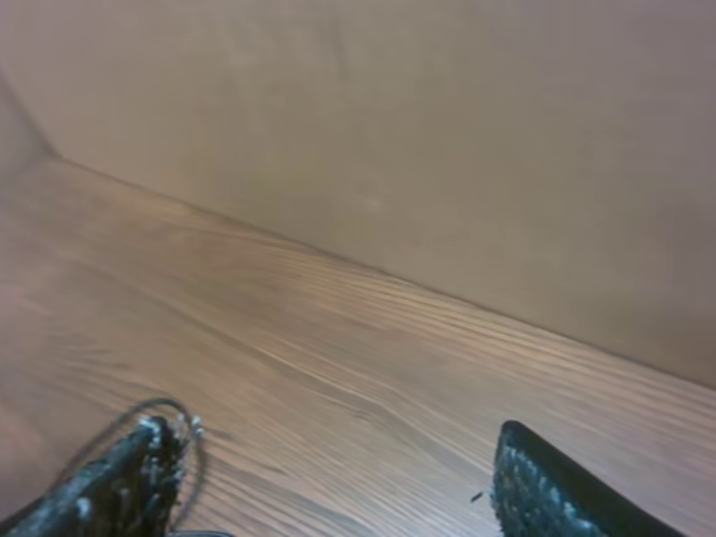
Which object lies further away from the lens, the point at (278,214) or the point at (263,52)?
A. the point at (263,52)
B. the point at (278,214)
B
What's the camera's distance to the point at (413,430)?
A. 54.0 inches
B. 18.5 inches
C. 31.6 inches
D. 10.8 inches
B
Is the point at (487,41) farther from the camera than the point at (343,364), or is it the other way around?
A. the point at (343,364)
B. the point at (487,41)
A
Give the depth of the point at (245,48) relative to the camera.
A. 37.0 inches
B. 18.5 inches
B
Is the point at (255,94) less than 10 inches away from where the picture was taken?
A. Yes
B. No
B
